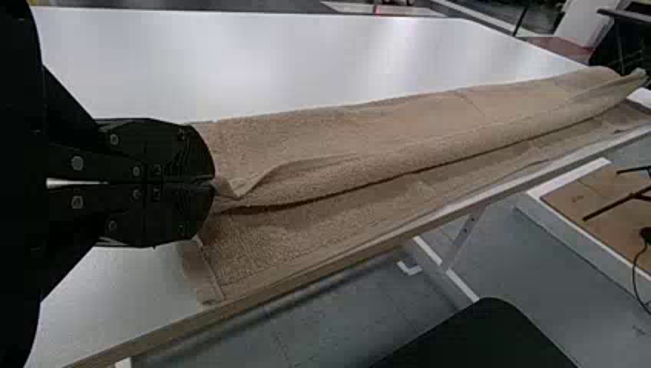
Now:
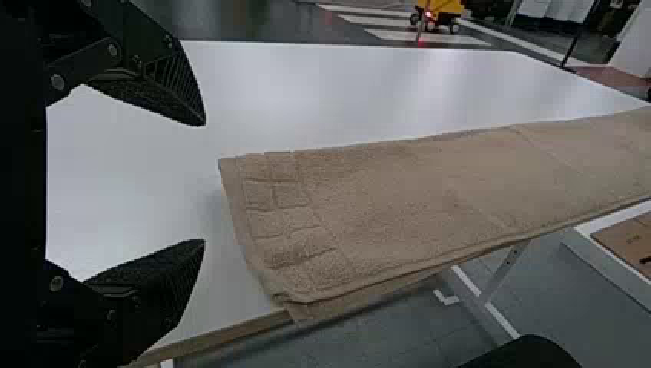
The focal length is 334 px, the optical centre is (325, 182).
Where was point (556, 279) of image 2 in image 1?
[511, 242]
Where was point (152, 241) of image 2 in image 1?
hidden
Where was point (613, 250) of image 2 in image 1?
[560, 211]
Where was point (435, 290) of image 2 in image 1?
[399, 261]
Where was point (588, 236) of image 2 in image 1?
[539, 199]
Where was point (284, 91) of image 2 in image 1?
[219, 62]
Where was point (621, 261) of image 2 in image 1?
[566, 220]
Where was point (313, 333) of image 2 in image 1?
[280, 315]
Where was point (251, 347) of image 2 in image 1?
[215, 335]
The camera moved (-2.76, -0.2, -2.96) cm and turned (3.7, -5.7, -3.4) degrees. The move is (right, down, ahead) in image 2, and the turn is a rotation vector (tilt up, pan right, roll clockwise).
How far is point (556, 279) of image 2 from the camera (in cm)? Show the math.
Match in image 1: (511, 242)
Lens distortion: small
With the camera's turn undone = (511, 242) rotated by (-3.7, 5.7, 3.4) degrees = (556, 282)
Shift in y = 282 - 279 = 3 px, too small to triangulate
Depth by eye ~ 133.8 cm
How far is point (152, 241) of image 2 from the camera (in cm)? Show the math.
Match in image 1: hidden, so can't triangulate
Depth by eye ~ 23.6 cm
